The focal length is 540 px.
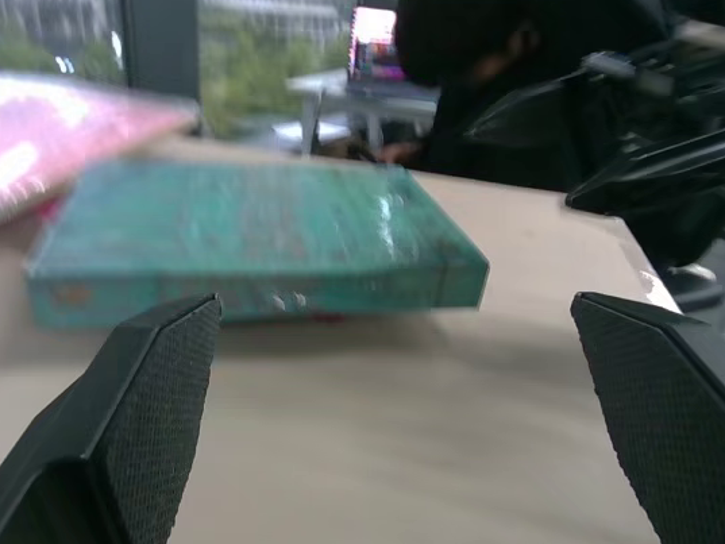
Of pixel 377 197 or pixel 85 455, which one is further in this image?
pixel 377 197

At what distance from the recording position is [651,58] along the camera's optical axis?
9.63 inches

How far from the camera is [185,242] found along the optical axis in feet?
1.026

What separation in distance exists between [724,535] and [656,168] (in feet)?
0.626

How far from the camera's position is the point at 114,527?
61 millimetres

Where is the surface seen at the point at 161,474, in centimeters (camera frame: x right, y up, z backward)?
(-2.8, -2.8, -7.2)

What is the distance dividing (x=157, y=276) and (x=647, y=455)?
24.8 cm

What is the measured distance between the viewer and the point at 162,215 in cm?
34.6

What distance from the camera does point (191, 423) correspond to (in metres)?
0.087

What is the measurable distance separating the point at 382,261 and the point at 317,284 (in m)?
0.041

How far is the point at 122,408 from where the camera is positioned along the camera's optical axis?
0.062 metres

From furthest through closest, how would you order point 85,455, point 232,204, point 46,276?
point 232,204, point 46,276, point 85,455

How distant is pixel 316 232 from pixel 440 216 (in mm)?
95

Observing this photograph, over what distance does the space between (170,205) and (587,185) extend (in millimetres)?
263

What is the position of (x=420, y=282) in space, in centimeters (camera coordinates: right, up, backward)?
(3.4, -0.6, -31.0)

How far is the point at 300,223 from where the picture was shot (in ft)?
1.174

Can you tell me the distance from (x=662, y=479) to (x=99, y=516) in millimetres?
74

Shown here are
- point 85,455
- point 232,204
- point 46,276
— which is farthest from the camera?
point 232,204

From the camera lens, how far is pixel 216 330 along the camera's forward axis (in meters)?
0.102

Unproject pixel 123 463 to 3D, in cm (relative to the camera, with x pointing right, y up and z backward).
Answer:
(-2.8, -2.3, -6.2)

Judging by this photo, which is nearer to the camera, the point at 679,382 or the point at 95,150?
the point at 679,382

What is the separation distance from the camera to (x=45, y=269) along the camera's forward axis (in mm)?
267
